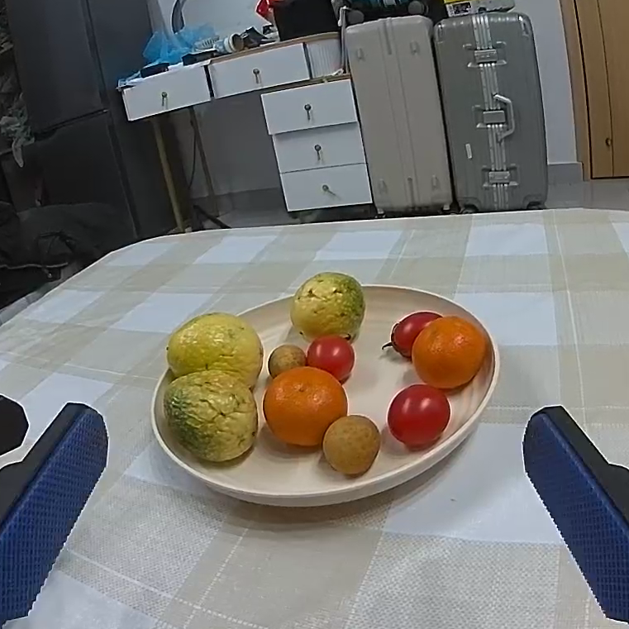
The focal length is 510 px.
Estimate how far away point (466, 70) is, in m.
1.553
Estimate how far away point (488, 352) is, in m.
0.265
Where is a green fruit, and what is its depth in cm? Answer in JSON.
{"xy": [207, 407], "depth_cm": 23.7}
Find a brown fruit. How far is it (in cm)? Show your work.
Pixel: (354, 436)
Edge pixels: (326, 431), (376, 456)
Size in pixels = √((376 − 326)² + (456 − 431)²) = 56 px
Actual size ≈ 2.6 cm
Depth = focal length × actual size ÷ size in pixels = 510 × 2.6 ÷ 56 = 23.7 cm
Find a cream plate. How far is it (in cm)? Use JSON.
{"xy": [275, 474], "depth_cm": 24.0}
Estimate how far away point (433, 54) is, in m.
1.587
